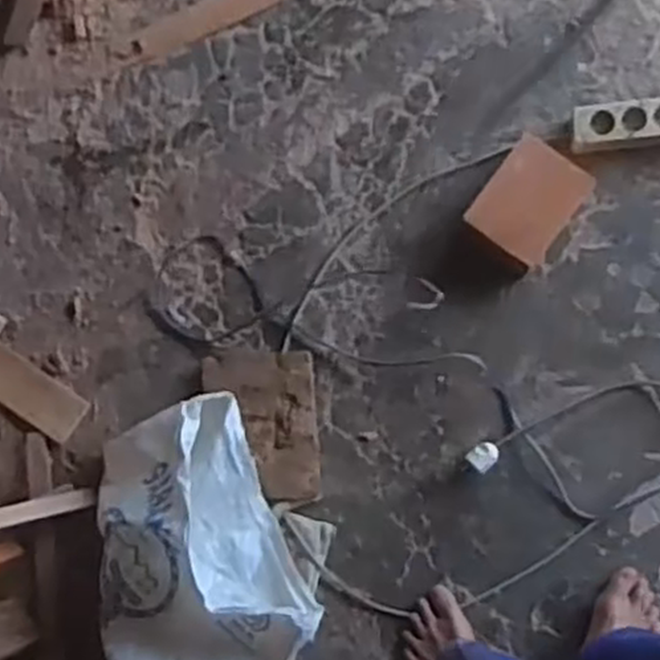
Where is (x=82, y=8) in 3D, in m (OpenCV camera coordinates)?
(-0.396, -0.505, 1.491)

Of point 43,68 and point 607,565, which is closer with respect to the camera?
point 607,565

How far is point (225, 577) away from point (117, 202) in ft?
2.037

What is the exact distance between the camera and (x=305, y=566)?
4.236 ft

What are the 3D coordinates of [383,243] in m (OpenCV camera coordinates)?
(0.081, -0.128, 1.387)

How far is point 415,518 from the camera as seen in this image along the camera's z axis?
1311 mm

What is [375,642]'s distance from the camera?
128.5 cm

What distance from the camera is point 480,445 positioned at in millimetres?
1301

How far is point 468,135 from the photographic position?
1404 millimetres

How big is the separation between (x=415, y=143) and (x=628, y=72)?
32.4 centimetres

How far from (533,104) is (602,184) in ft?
0.528

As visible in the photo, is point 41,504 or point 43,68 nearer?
point 41,504

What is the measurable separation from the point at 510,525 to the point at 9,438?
79.7 centimetres

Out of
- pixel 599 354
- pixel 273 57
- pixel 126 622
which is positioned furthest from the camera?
pixel 273 57

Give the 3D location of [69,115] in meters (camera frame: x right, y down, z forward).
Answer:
(-0.420, -0.338, 1.477)

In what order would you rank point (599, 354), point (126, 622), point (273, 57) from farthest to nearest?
point (273, 57), point (599, 354), point (126, 622)

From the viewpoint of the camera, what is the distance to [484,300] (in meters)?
1.357

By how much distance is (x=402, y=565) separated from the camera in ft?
4.260

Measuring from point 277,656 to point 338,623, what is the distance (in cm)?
12.5

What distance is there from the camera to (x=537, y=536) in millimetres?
1283

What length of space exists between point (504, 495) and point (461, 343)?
0.235 metres

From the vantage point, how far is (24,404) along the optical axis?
1387 millimetres

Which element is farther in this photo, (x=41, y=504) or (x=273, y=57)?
(x=273, y=57)
